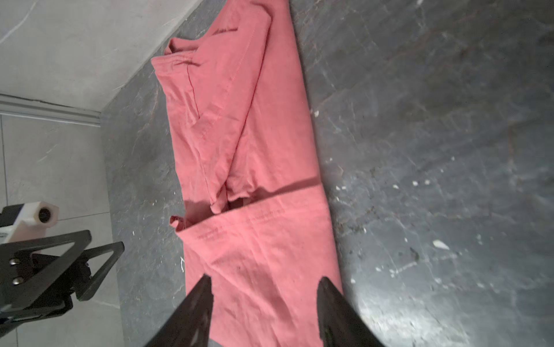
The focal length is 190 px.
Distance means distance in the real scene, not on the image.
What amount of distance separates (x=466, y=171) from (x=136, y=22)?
0.50m

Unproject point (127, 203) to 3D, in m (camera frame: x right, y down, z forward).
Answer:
(-0.342, 0.069, 0.483)

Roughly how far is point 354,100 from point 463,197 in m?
0.11

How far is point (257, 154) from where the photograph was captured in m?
0.24

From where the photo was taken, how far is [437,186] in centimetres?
14.9

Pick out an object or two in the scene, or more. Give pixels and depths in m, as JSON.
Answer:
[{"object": "red t-shirt", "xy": [254, 151], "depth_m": 0.239}]

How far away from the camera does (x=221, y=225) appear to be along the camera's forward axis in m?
0.25

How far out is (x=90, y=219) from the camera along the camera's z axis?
59.0 cm

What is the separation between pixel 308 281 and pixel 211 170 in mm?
169

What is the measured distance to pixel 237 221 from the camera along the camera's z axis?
0.23 metres

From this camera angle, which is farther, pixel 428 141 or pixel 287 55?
pixel 287 55

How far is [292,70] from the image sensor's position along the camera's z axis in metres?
0.21

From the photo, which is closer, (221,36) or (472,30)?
(472,30)

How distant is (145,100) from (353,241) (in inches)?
17.63

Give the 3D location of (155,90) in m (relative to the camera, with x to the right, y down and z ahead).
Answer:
(-0.216, -0.153, 0.383)

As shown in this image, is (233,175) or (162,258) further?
(162,258)

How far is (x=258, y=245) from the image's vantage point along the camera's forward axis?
22.5 cm

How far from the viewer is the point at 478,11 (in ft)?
0.44
